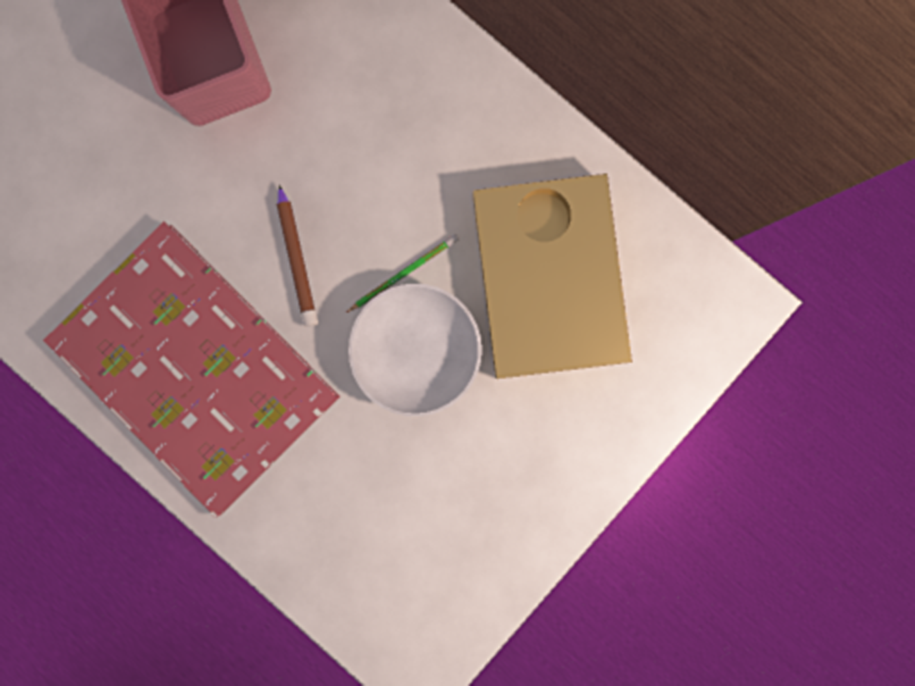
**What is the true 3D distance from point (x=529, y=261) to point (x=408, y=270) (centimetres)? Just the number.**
12.1

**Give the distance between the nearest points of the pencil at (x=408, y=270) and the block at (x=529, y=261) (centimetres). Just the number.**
1.9

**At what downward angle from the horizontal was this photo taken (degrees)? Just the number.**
88

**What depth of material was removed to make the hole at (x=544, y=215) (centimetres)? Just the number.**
2.0

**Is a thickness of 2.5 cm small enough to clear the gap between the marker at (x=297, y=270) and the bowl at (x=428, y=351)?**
yes

